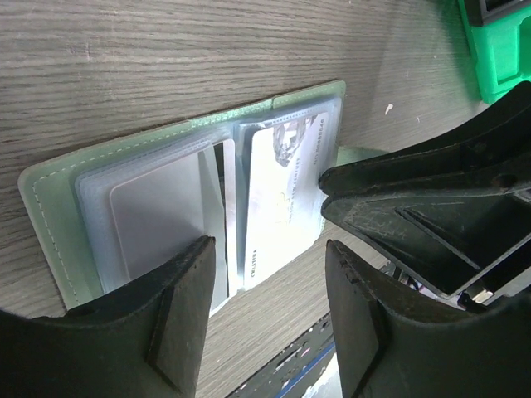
> Compute the depth of the white credit card at 293,145 in camera coordinates.
A) 31.6 centimetres B) 17.3 centimetres
B)
> Gripper pointing at the white credit card at 293,145 with under 3 centimetres of offset from its axis?
A) Yes B) No
A)
